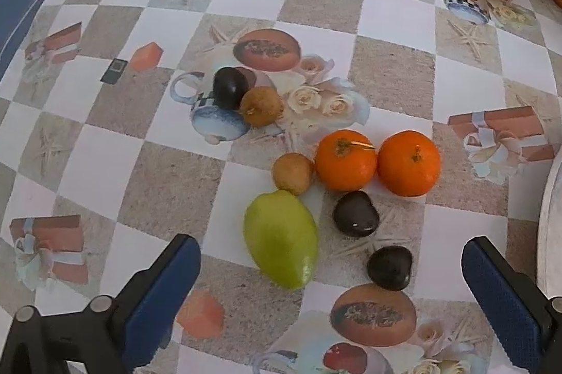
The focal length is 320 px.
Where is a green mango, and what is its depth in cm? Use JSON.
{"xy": [279, 236], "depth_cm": 15.0}
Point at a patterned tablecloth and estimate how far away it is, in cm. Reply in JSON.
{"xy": [389, 75], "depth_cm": 23.1}
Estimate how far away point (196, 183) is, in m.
0.191
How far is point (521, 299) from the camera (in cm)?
6.7
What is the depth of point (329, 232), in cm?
18.6
